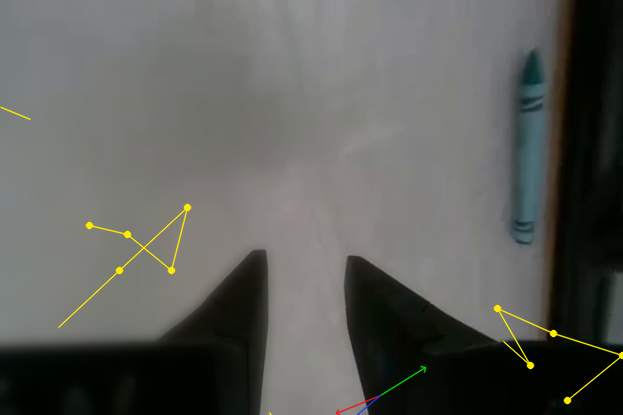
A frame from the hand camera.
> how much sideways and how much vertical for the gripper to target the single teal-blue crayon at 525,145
right: 10.6 cm, up: 2.3 cm
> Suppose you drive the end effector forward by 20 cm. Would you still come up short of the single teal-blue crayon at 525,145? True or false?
false
